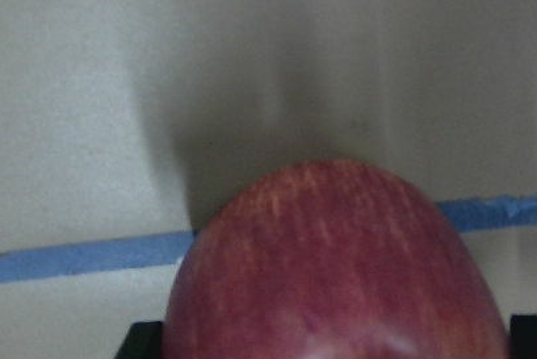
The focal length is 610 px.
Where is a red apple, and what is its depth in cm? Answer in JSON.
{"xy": [331, 307], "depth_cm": 12.9}
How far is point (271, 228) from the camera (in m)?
0.14
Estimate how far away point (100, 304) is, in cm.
17.1
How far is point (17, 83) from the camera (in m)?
0.15
